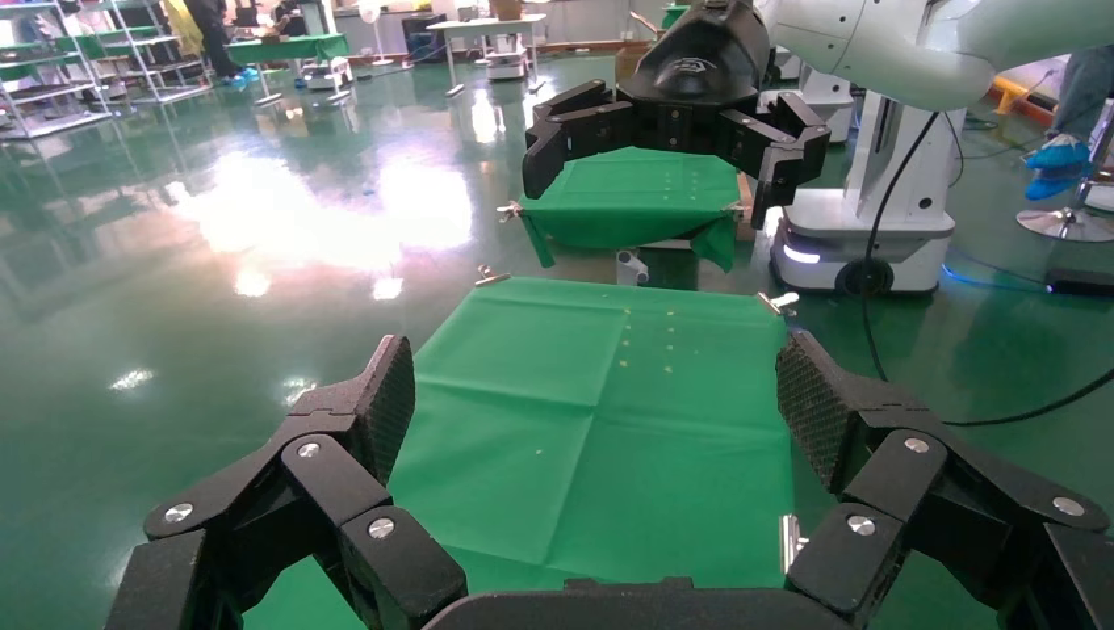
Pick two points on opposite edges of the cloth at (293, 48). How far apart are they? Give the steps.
Real span ~ 112.6 cm
Endpoints: (230, 53), (347, 45)
Span in pixels = sqrt((347 - 230)**2 + (53 - 45)**2) = 117 px
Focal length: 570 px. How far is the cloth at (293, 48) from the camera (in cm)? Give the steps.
Distance from the camera = focal length * real span / span in pixels = 570 * 112.6 / 117 = 548.6 cm
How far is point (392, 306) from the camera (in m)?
2.47
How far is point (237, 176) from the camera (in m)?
3.92
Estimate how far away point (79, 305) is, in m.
2.52
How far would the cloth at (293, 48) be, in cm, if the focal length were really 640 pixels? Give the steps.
Distance from the camera = focal length * real span / span in pixels = 640 * 112.6 / 117 = 615.9 cm
